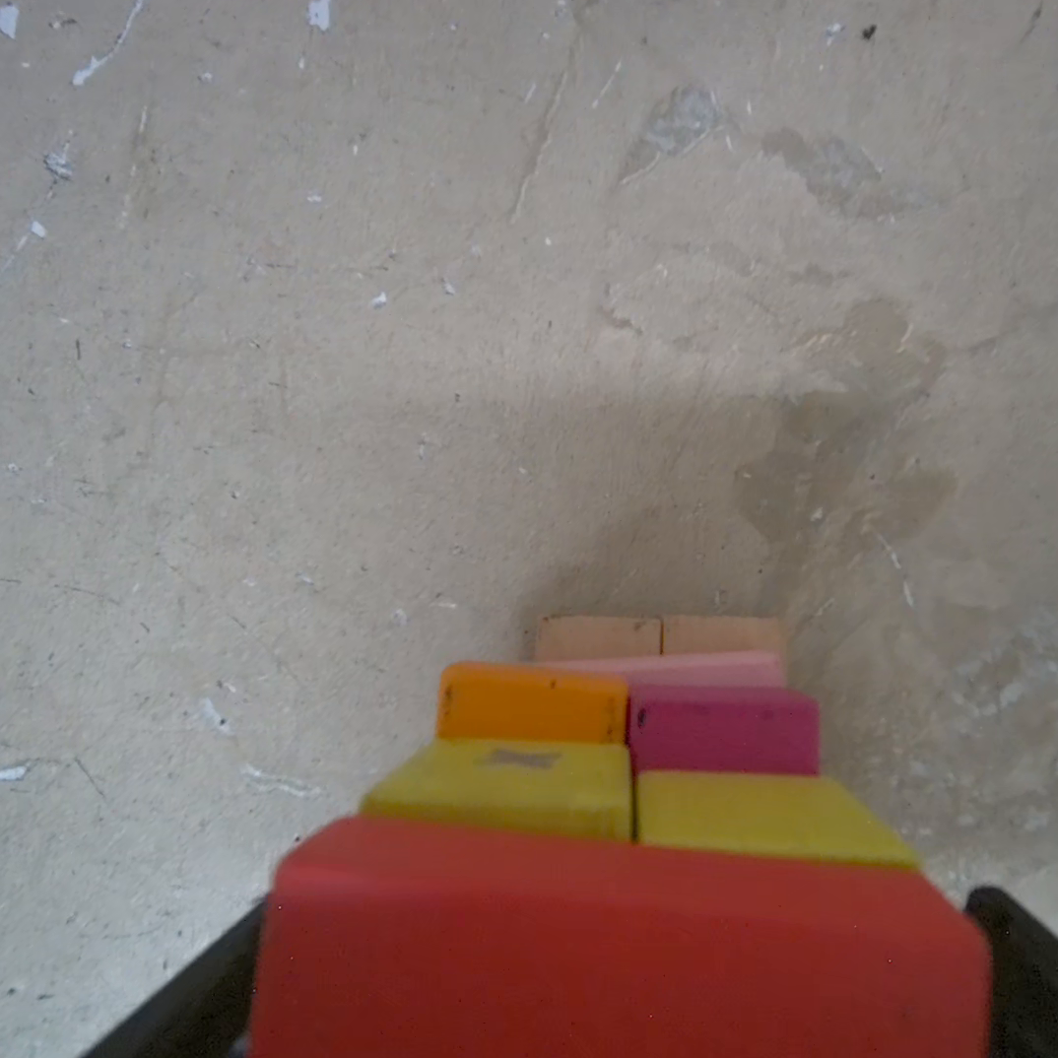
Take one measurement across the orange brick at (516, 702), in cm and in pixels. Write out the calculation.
Real span ≈ 2.8 cm
Edges: (439, 700), (626, 706)
Apparent span = √((626 - 439)² + (706 - 700)²) = 187 px
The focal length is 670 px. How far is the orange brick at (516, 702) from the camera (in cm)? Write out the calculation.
Distance from the camera = focal length × real span / apparent span = 670 × 2.8 / 187 = 10.0 cm
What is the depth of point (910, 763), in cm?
14.4
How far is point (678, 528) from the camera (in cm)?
14.7
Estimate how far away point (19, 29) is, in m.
0.15
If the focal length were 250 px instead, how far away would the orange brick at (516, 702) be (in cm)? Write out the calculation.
Distance from the camera = focal length × real span / apparent span = 250 × 2.8 / 187 = 3.7 cm
